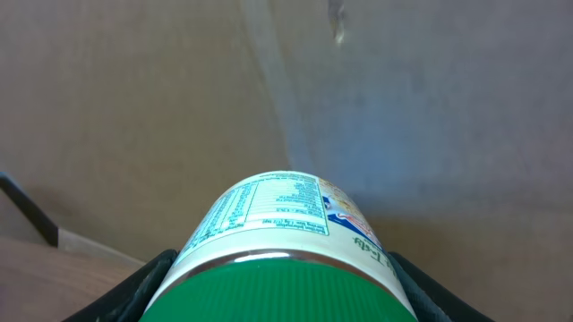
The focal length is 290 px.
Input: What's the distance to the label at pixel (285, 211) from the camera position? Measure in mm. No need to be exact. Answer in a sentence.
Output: The label at pixel (285, 211) appears at a camera distance of 81 mm.
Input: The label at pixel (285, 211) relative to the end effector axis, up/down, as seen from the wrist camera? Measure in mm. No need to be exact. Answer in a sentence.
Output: According to the wrist camera, the label at pixel (285, 211) sits relative to the claw's center line at 24 mm up.
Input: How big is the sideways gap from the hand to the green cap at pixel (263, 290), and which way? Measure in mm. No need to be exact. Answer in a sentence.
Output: In the left-right direction, the green cap at pixel (263, 290) is displaced from the claw by 4 mm to the left.
